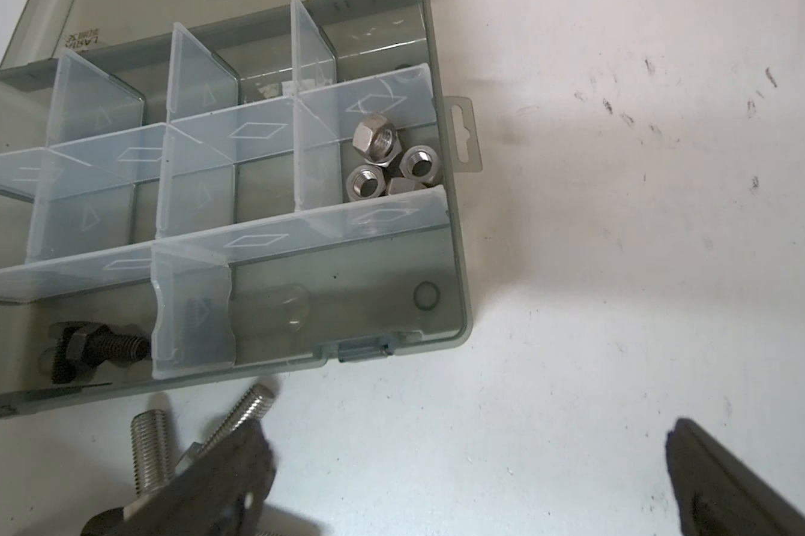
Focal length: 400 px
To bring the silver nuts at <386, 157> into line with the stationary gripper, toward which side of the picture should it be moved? Right.
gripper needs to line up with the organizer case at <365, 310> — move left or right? Left.
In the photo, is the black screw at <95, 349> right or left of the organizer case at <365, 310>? Left.
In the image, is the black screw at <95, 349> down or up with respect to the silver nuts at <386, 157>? Down.
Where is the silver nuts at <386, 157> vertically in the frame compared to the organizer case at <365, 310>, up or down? Up.
